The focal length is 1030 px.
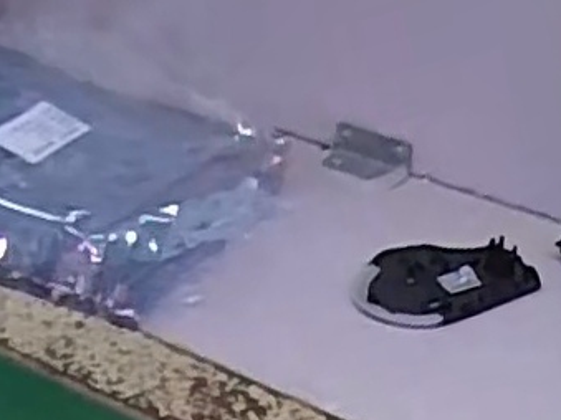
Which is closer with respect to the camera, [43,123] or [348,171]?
[43,123]

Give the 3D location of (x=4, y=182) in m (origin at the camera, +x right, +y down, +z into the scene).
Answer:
(-0.165, -0.016, 0.633)

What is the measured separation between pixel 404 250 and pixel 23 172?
235mm

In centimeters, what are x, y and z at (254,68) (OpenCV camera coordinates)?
(-2.0, -10.7, 78.5)

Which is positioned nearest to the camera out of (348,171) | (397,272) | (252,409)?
(252,409)

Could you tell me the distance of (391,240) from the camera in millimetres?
635

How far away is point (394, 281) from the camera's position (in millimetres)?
608

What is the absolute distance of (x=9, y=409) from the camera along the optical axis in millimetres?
496

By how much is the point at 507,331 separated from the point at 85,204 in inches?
9.91

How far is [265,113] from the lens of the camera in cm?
81.1

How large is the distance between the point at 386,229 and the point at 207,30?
0.23m

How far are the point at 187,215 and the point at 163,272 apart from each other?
0.138ft

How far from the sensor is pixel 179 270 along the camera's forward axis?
24.12 inches

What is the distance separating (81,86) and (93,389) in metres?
0.24

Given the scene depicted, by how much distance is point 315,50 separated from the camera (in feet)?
2.46

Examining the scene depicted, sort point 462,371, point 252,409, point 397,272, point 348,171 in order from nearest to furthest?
point 252,409
point 462,371
point 397,272
point 348,171

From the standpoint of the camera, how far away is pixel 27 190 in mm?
625

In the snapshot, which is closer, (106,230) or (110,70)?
(106,230)

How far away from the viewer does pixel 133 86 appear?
29.94 inches

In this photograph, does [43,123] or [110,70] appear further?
[110,70]

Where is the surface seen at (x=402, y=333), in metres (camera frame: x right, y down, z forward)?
(0.069, 0.069, 0.578)

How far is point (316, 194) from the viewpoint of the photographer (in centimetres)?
68.6

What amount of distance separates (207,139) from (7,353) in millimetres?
201
